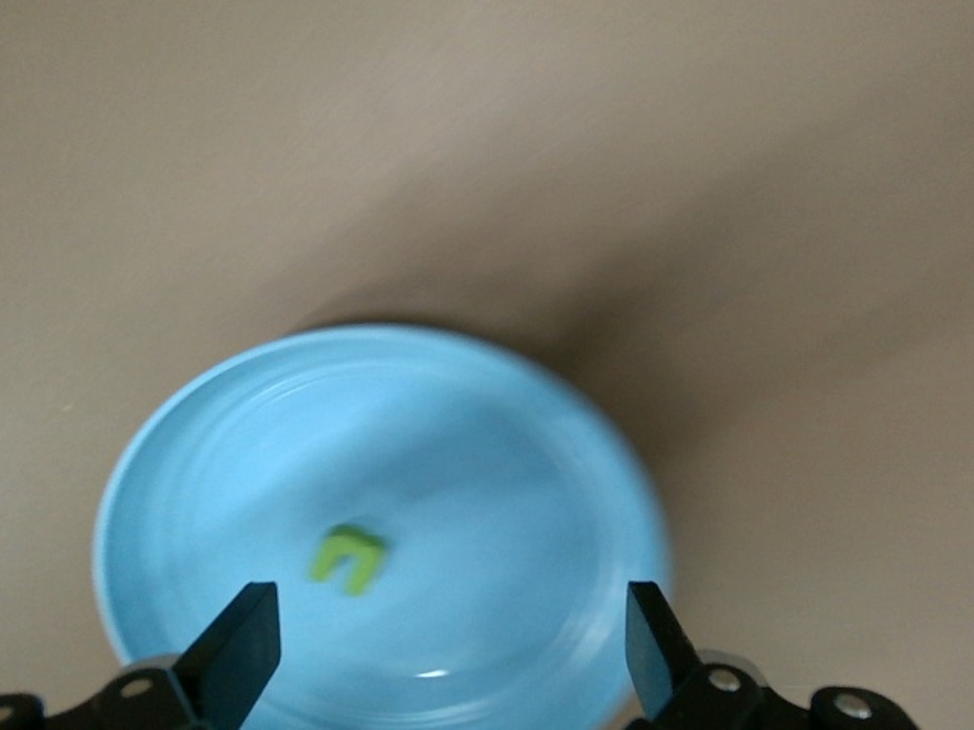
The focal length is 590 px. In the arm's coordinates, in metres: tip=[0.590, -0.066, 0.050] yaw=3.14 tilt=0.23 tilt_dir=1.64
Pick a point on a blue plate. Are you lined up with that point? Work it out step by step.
Blue plate: pixel (451, 520)
Going straight down, the gripper lands at: (460, 498)
Offset right in the image ≈ -0.004 m
Offset up in the image ≈ -0.009 m
Image right, in the arm's axes = (cos(yaw), sin(yaw)) = (cos(3.14), sin(3.14)) = (-1.000, 0.002)
Image up, in the arm's axes = (-sin(yaw), cos(yaw)) = (-0.002, -1.000)
Move = offset right × image right + offset up × image up = -0.004 × (-1.000, 0.002) + (-0.009) × (-0.002, -1.000) = (0.004, 0.009) m
New position = tip + move = (0.590, -0.066) + (0.004, 0.009) = (0.594, -0.057) m
Distance to move = √(0.004² + 0.009²) = 0.010 m
Lined up (within 0.02 m)? 0.010 < 0.02, so yes
